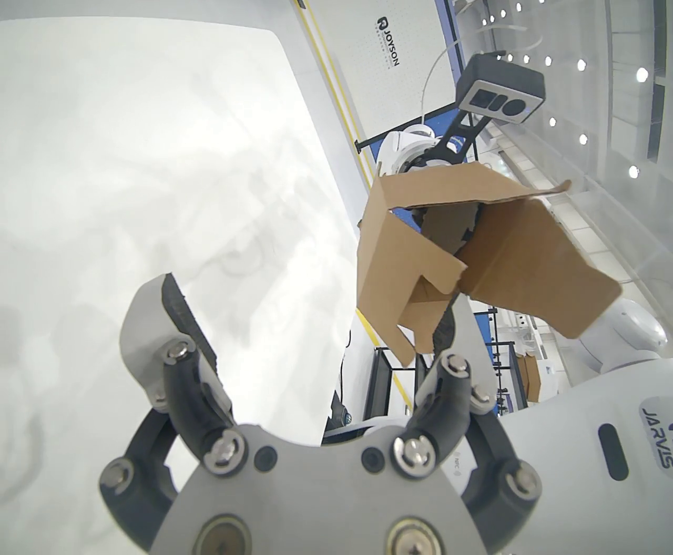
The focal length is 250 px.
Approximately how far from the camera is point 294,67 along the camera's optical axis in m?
1.833

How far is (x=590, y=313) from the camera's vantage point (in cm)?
11.8

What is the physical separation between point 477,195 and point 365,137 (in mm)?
3052

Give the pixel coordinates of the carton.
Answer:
[420,253]

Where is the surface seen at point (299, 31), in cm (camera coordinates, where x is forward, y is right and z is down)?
(200.9, -18.9, -212.1)

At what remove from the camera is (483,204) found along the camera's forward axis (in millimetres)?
170

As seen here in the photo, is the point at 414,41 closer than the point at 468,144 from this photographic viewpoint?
No

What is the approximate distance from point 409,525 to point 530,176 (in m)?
6.444

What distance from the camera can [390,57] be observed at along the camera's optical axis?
2196 millimetres

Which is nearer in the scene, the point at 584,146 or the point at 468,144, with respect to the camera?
the point at 468,144

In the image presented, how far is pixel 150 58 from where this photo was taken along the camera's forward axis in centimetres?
23.9

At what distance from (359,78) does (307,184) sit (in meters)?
2.637

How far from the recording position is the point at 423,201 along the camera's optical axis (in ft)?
0.456

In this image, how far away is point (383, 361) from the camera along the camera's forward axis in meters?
2.266

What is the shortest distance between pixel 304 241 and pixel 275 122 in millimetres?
211

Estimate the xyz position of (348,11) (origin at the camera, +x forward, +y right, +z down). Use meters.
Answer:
(2.083, 0.237, -2.407)

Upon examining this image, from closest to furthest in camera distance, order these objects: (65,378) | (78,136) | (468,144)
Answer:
1. (65,378)
2. (78,136)
3. (468,144)

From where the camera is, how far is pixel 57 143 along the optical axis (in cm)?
16.8
